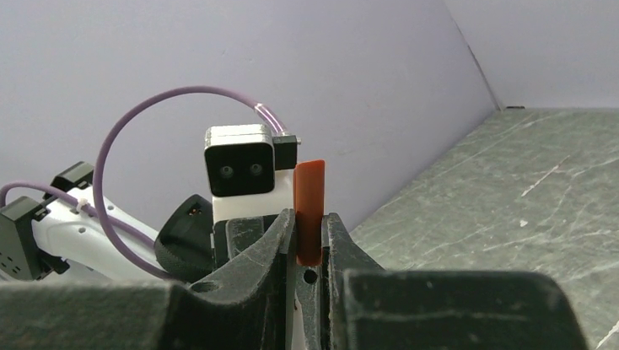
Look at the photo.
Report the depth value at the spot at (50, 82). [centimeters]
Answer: About 64.6 centimeters.
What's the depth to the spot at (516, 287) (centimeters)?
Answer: It's roughly 3.4 centimeters from the lens.
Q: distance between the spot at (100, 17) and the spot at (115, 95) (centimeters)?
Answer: Looks like 13.4 centimeters.
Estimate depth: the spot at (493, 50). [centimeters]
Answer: Roughly 76.9 centimeters.
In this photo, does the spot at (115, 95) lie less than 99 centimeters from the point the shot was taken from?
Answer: Yes
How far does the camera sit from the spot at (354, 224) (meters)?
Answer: Roughly 0.831 meters.
